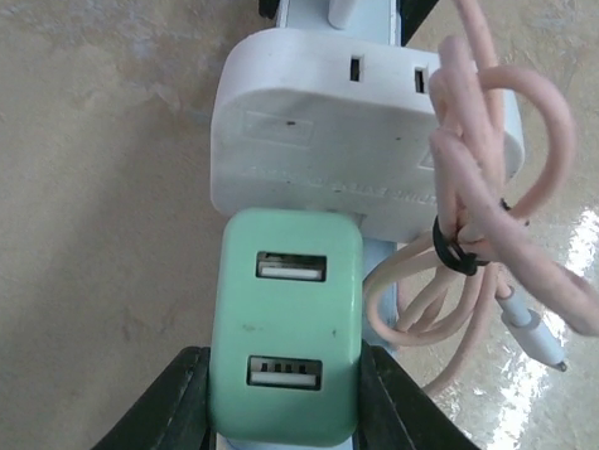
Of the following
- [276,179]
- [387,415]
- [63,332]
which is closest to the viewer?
[387,415]

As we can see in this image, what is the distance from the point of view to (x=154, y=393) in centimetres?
7.1

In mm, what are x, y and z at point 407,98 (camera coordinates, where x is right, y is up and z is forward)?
(20, 23, 89)

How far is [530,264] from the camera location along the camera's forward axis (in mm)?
66

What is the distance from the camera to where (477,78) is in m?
0.073

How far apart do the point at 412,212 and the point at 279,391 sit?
0.053m

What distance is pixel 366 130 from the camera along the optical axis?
0.305 ft

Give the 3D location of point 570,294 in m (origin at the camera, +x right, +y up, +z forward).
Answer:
(0.034, -0.009, 0.064)

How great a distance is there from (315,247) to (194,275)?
0.099m

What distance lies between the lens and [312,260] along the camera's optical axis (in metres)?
0.089

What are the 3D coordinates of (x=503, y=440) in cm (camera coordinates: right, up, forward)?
(7.0, -7.4, 17.5)

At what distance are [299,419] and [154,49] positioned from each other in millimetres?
165

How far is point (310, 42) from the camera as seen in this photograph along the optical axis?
0.293ft

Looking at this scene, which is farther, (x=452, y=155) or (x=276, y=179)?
(x=276, y=179)

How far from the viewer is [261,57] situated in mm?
88

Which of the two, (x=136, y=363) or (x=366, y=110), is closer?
(x=366, y=110)

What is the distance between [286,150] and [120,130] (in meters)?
0.114

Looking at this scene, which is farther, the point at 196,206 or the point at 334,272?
the point at 196,206

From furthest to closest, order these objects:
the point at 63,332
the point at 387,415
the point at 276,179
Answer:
1. the point at 63,332
2. the point at 276,179
3. the point at 387,415

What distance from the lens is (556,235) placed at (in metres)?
0.194

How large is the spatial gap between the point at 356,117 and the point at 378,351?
0.041 metres

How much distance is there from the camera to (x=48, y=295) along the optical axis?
171mm

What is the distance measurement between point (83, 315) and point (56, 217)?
38 mm
